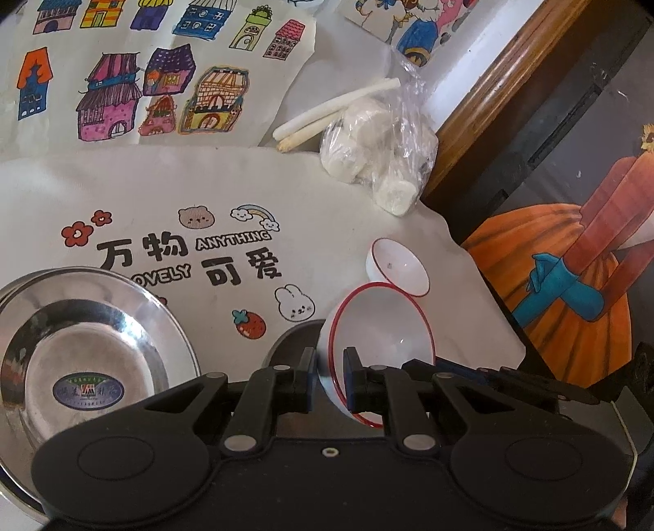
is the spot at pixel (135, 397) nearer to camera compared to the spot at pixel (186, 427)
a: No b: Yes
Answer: a
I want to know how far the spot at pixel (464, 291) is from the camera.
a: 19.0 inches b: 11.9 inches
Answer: a
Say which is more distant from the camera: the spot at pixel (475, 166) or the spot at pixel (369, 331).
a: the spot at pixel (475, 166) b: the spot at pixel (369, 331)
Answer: a
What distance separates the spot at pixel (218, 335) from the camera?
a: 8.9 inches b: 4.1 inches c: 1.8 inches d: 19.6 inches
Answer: a
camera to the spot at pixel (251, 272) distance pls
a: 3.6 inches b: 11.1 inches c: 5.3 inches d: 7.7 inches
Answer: b
